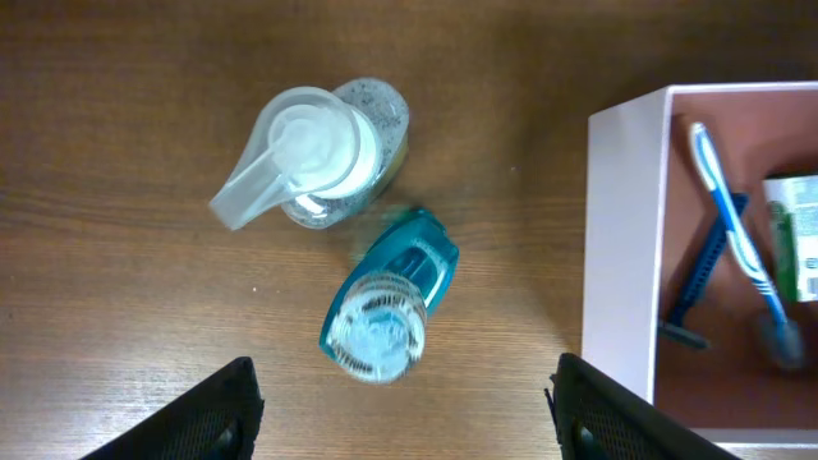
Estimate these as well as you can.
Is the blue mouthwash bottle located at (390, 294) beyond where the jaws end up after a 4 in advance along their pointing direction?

no

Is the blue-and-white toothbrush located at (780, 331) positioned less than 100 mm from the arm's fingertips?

no

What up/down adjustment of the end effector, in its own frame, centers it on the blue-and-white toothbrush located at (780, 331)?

4.6 in down

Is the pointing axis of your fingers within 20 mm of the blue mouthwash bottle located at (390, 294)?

yes

